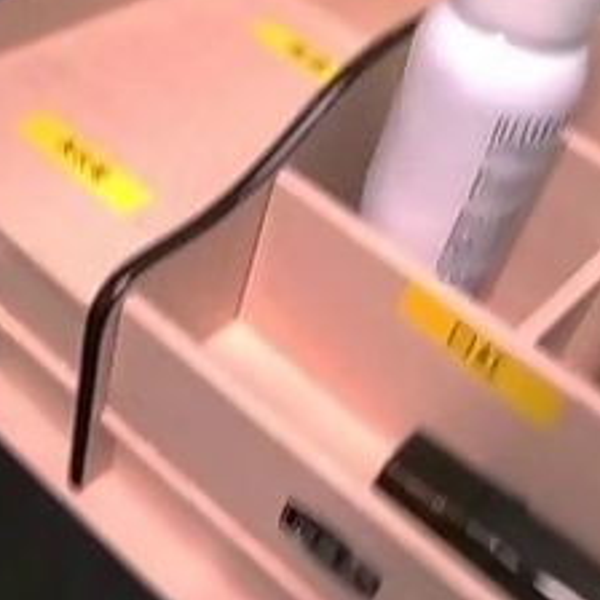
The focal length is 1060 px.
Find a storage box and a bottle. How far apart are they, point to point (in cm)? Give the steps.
Storage box: at (100, 183), depth ≈ 30.9 cm
Bottle: at (491, 81), depth ≈ 24.6 cm
Gap in the image plane ≈ 10.0 cm
Depth gap = 30.9 - 24.6 = 6.3 cm
Total distance = √(gap in the image plane² + depth gap²) = √(10.0² + 6.3²) = 11.8 cm
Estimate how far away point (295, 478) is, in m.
0.252
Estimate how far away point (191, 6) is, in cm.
38.4
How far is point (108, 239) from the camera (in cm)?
29.4
